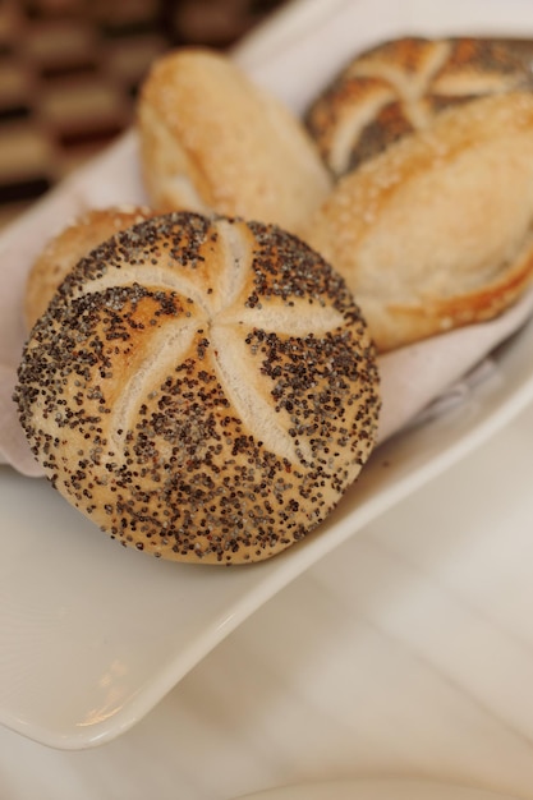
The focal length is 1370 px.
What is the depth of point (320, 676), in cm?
36.3
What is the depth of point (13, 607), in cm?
34.8
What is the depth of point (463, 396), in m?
0.411
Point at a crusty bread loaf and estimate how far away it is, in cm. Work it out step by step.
Pixel: (202, 389)
Edge pixels: (28, 343), (373, 435)
Span in the image = sqrt((373 - 28)^2 + (435 - 343)^2) = 357 px
Physical span: about 9.2 cm
Depth = focal length * physical span / span in the image = 1370 * 9.2 / 357 = 35.3 cm
